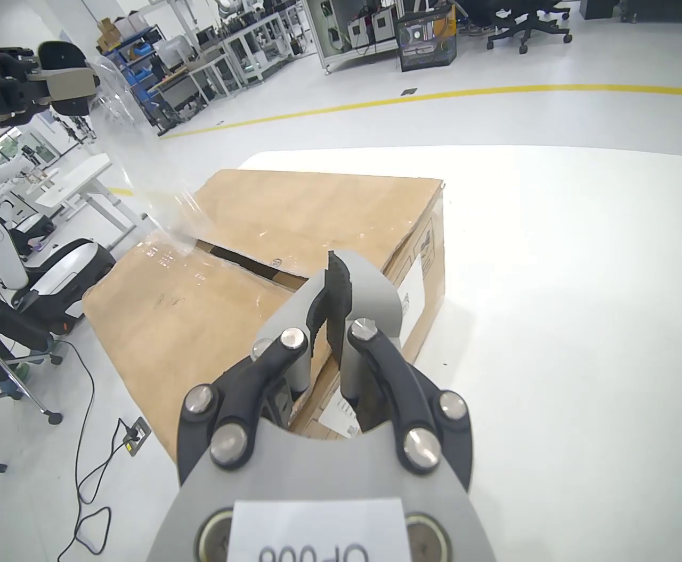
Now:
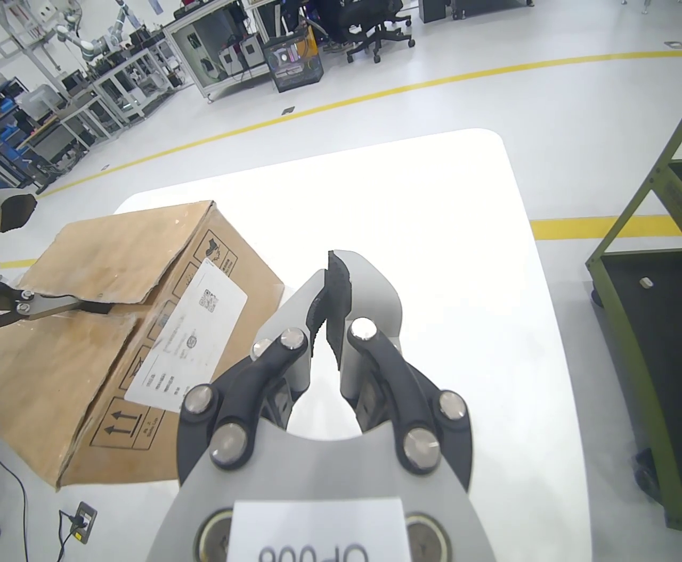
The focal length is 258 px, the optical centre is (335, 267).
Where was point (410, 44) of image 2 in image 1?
[566, 40]
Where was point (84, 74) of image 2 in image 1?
[216, 31]
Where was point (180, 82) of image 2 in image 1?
[301, 50]
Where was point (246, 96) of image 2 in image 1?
[365, 71]
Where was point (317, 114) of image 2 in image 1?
[440, 100]
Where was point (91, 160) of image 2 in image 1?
[208, 114]
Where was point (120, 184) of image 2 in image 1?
[232, 141]
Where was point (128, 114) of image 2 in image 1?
[248, 76]
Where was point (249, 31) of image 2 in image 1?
[384, 3]
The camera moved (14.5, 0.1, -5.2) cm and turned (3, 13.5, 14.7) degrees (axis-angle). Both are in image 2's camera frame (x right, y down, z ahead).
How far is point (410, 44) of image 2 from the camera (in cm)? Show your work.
In image 1: (566, 40)
Lens distortion: too large to triangulate
Depth ≈ 231.8 cm
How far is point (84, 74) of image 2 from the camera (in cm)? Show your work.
In image 1: (216, 31)
Lens distortion: too large to triangulate
Depth ≈ 330.0 cm
